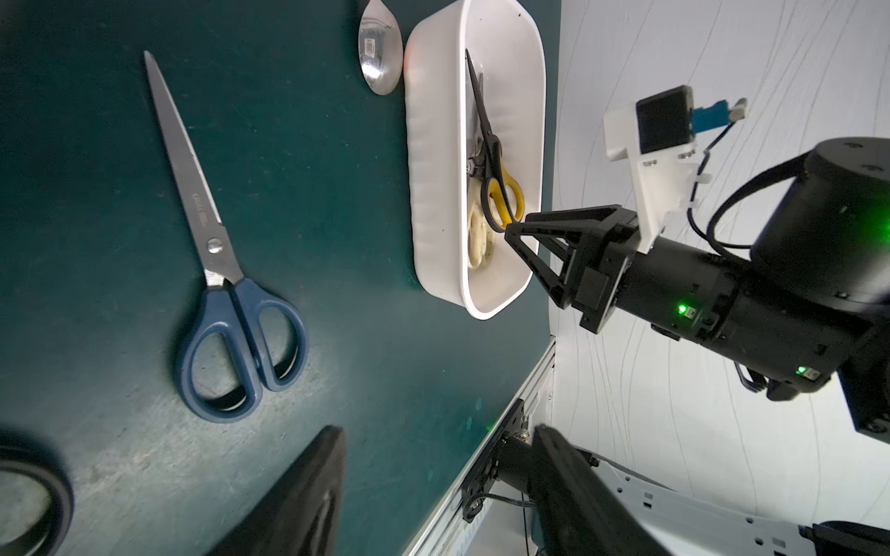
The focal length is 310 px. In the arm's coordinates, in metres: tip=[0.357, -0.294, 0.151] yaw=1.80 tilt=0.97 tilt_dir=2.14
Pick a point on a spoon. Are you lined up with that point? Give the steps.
Spoon: at (378, 26)
Where the gripper would land if it went straight down: (250, 343)
Error right in the picture ≈ 0.100 m
Error up in the picture ≈ 0.180 m
Picture right, in the arm's axes = (cos(yaw), sin(yaw)) = (cos(1.80), sin(1.80)) = (-0.227, 0.974)
Picture up, in the arm's axes = (-sin(yaw), cos(yaw)) = (-0.974, -0.227)
Move = error right · picture right + error up · picture up = 0.100 · (-0.227, 0.974) + 0.180 · (-0.974, -0.227) = (-0.198, 0.057) m
Target = tip + move = (0.357, -0.294) + (-0.198, 0.057) = (0.159, -0.237) m
Distance to move = √((-0.198)² + 0.057²) = 0.206 m
Lined up (within 0.02 m)? 0.206 ≥ 0.02, so no
